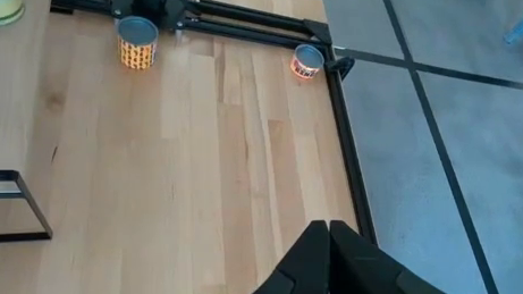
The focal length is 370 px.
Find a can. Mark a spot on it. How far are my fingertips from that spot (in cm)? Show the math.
Where the fingertips would meet: pixel (322, 234), depth ≈ 10.9 cm
Can: pixel (135, 27), depth ≈ 60.6 cm
Ahead = object depth − fingertip depth = 60.6 − 10.9 = 49.7 cm
Right of the fingertips ≈ -26.2 cm
Down from the fingertips ≈ -25.7 cm
Distance = √(ahead² + right² + down²) = √(49.7² + (-26.2)² + (-25.7)²) = 61.8 cm
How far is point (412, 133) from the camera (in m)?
2.12
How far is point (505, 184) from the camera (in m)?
2.22
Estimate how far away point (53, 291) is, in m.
0.45
